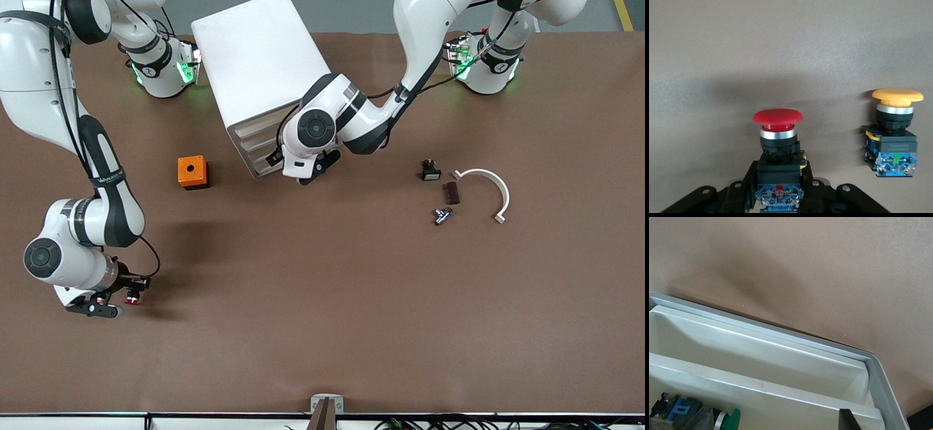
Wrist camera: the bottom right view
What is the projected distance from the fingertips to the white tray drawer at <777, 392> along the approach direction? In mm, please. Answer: 28 mm.
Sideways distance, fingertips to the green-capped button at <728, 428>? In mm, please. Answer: Left: 46 mm.
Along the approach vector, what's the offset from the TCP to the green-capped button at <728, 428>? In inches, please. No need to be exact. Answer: 1 in.
